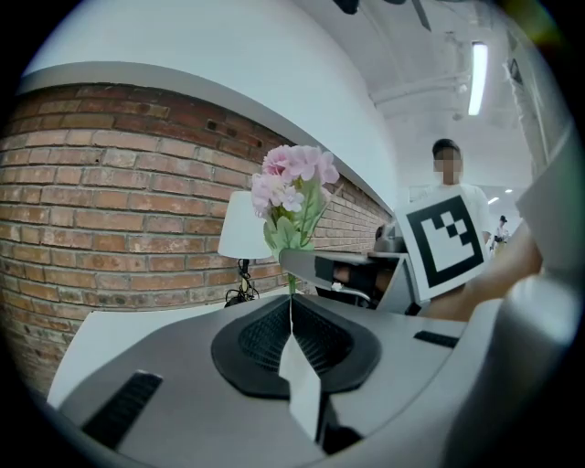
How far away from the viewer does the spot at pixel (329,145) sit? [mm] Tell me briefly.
Approximately 575 mm.
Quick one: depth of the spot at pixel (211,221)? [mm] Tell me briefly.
Somewhere near 412 mm.
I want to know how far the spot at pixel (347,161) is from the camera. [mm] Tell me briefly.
Somewhere near 703 mm.
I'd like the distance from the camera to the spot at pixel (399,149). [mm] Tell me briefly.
It's 2142 mm away.
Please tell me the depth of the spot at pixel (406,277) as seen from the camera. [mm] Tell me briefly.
Its depth is about 69 mm.
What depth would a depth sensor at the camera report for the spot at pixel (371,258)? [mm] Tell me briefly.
It's about 91 mm away.
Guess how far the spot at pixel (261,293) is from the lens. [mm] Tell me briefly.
Its depth is about 552 mm.
